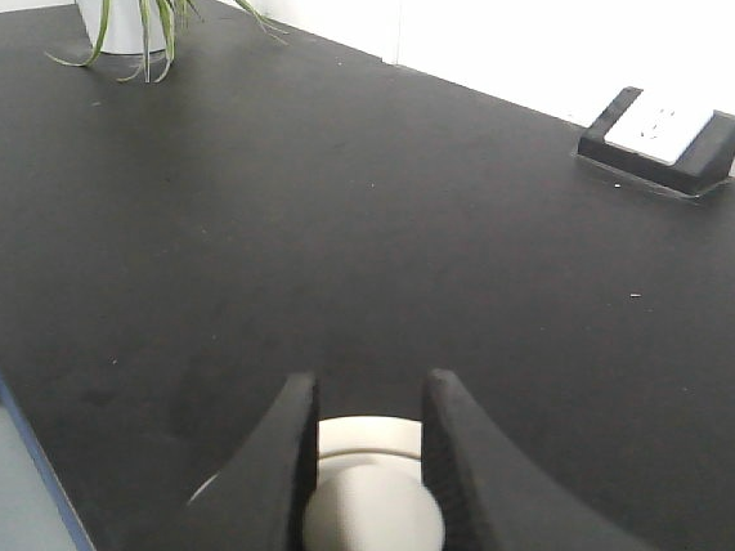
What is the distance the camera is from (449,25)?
0.995 meters

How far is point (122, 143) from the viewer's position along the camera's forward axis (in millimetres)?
790

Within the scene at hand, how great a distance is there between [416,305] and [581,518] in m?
0.450

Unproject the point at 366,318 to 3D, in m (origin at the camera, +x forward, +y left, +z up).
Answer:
(0.509, 0.001, -0.035)

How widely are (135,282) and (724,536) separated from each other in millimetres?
457

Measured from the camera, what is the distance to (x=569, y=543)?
0.231 ft

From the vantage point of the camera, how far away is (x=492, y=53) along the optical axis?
0.951 meters

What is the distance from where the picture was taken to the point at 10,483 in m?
1.308

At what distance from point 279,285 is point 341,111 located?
43.6cm

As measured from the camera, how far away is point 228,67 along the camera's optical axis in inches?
41.92

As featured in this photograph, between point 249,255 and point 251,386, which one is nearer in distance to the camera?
point 251,386

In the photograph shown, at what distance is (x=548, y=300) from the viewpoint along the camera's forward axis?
537 mm

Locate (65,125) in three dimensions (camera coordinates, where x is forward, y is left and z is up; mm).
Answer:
(834, 396, 197)

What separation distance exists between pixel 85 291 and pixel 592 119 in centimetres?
67.1

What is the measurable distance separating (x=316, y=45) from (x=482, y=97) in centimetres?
38.8

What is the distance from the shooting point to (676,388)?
454 mm

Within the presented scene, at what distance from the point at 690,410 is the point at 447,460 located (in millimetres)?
404

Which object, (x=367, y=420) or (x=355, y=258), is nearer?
(x=367, y=420)

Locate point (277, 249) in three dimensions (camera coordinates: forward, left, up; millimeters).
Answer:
(593, 84, 25)

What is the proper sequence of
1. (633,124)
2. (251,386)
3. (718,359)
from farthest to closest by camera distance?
(633,124) > (718,359) > (251,386)

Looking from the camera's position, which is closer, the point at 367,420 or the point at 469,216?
the point at 367,420

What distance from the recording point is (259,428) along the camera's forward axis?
0.100 metres

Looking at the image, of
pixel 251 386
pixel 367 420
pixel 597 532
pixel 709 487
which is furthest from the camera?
pixel 251 386
